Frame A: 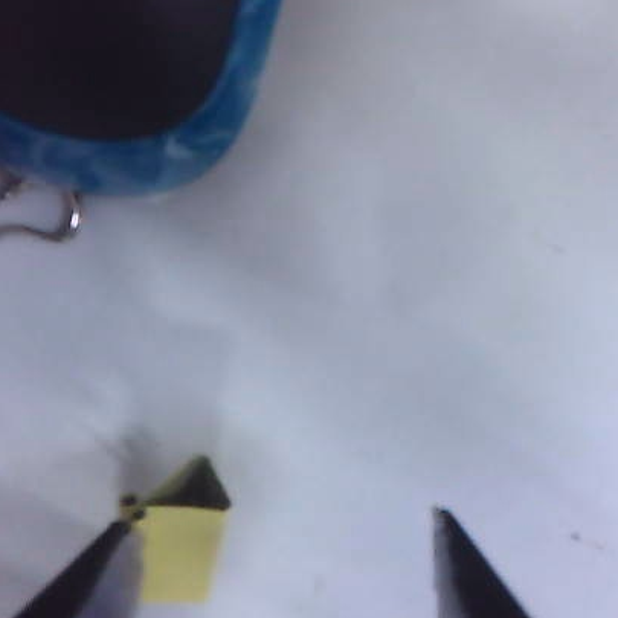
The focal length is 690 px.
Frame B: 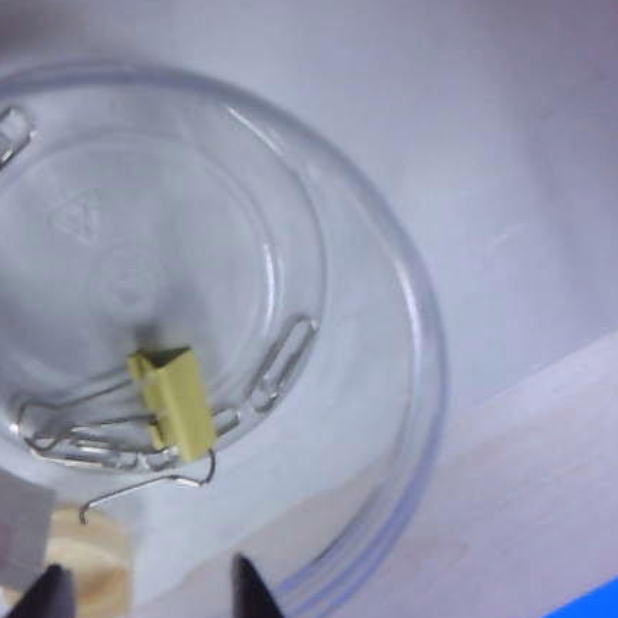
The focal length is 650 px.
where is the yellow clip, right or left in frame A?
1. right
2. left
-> 2
